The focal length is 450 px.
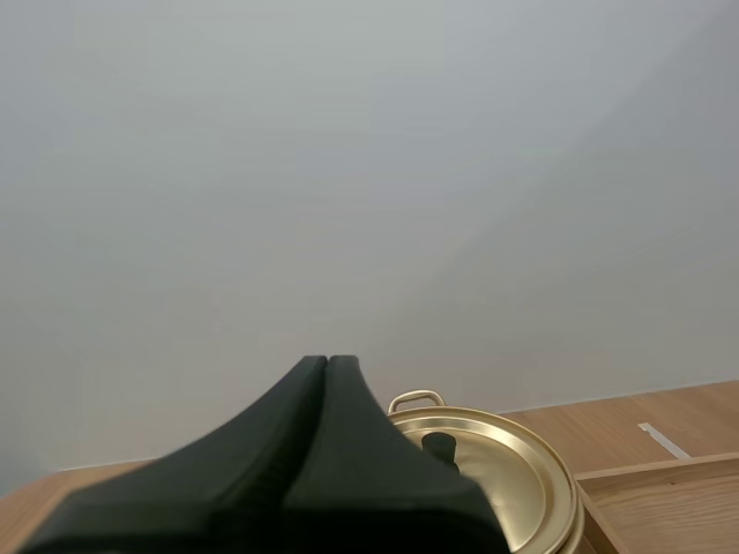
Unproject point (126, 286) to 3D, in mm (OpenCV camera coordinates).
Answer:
(-259, 11, 459)

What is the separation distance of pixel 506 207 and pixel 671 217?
0.189 meters

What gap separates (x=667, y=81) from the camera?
45.8cm

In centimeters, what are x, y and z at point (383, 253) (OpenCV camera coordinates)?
(0.6, -2.3, 47.2)

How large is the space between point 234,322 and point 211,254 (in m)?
0.076

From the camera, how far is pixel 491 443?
0.342 m

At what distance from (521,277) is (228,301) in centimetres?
31.5

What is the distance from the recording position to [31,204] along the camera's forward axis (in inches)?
17.14

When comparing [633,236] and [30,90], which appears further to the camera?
[633,236]

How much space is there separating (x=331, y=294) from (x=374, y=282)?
0.047m

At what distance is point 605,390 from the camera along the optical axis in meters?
0.525

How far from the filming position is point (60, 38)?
1.337 ft

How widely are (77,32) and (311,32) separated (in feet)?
0.697

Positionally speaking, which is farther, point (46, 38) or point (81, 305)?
point (81, 305)

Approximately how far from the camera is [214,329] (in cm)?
47.6

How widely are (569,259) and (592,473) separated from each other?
0.222m

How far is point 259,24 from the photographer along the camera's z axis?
417 mm

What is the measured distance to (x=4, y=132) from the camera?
42.0cm

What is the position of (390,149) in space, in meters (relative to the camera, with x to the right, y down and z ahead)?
(0.013, -0.127, 0.451)

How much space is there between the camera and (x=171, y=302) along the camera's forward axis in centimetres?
46.6
